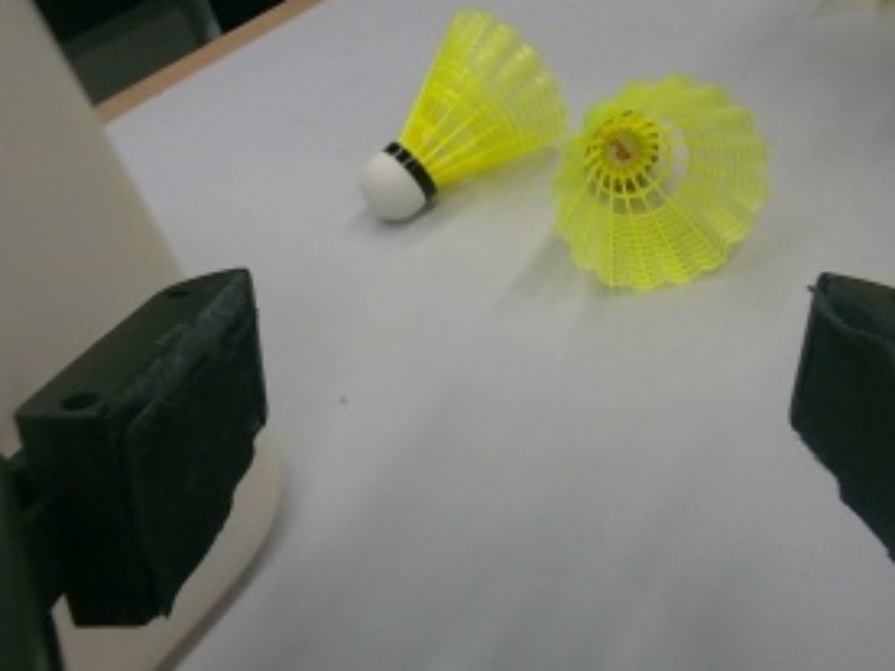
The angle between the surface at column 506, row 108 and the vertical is 19°.
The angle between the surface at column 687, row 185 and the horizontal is 53°.
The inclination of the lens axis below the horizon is 42°.
